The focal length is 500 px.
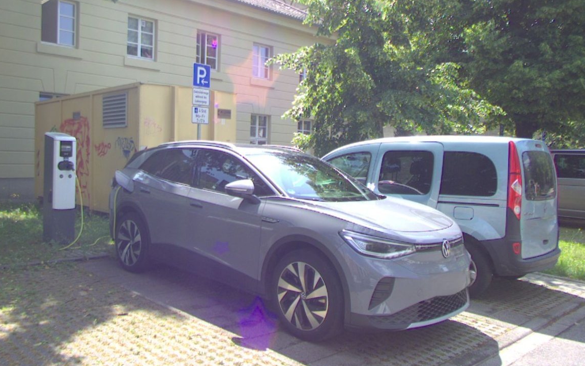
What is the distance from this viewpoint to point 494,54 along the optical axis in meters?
14.5

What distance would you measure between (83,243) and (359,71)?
6.15 metres

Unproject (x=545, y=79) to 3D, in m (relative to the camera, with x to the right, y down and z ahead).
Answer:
(6.26, -2.53, 13.74)

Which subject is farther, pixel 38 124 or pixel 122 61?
pixel 122 61

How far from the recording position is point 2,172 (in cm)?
1480

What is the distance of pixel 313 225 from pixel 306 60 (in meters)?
7.81

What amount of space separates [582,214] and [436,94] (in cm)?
575

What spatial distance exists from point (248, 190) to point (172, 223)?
1259 mm

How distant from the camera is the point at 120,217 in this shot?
6.30m

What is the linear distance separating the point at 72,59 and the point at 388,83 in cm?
1108

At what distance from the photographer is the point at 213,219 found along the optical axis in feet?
16.5

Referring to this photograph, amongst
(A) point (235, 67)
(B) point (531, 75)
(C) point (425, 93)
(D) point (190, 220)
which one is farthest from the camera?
(A) point (235, 67)

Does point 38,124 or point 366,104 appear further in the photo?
point 38,124

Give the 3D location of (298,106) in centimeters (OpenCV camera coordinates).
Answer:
(11, -176, 1213)

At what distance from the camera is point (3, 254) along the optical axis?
245 inches

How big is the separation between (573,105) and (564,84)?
0.65m

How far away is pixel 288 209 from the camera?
4.46 meters

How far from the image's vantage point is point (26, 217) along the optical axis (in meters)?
9.20

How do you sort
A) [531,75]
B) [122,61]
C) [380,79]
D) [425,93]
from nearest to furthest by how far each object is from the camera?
[425,93] < [380,79] < [531,75] < [122,61]

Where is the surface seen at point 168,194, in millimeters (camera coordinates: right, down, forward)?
(-1409, 123, 5580)

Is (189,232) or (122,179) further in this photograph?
(122,179)

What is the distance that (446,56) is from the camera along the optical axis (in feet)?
52.9

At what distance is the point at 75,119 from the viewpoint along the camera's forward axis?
1092 centimetres
